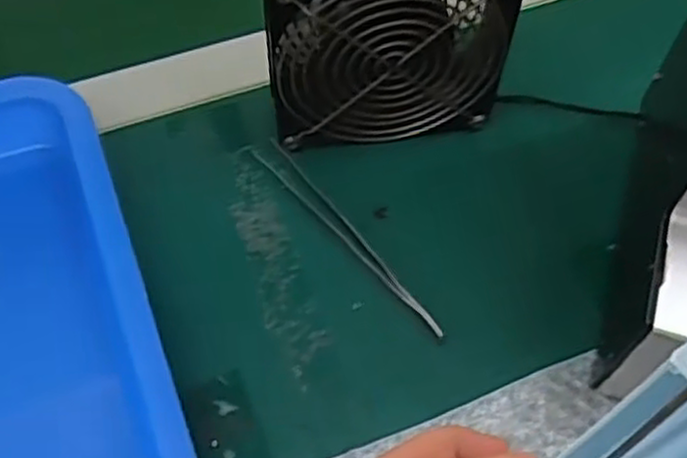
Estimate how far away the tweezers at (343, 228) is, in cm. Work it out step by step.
Edges: (246, 146), (444, 335)
Actual span parallel to the image plane ~ 14.0 cm
Span in the image = sqrt((444 - 246)**2 + (335 - 146)**2) = 274 px
Focal length ~ 770 px
Depth = focal length * actual span / span in the image = 770 * 14.0 / 274 = 39.3 cm
